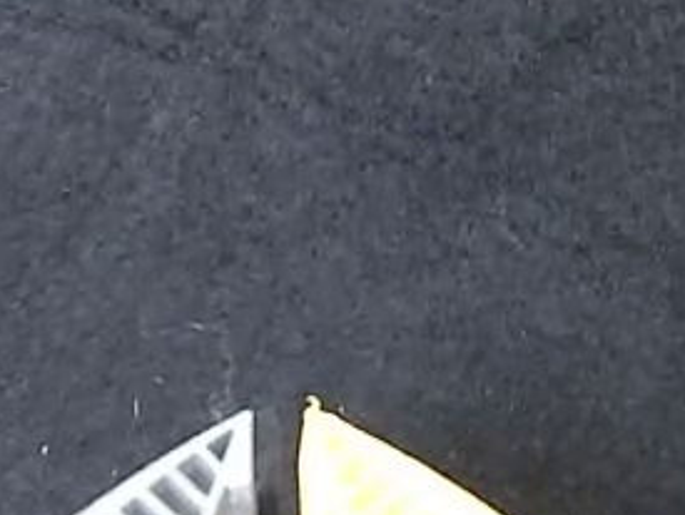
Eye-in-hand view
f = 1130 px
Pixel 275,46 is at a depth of 0.189 m.
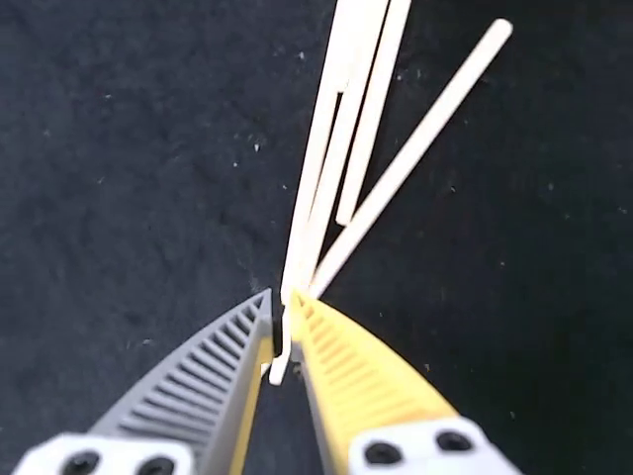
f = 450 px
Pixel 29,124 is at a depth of 0.148 m.
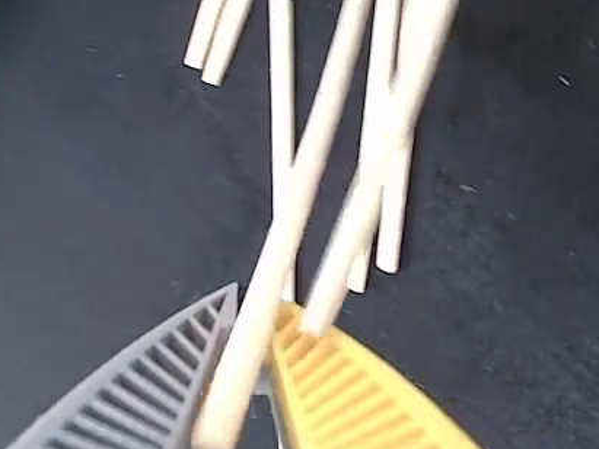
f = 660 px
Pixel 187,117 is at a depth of 0.287 m.
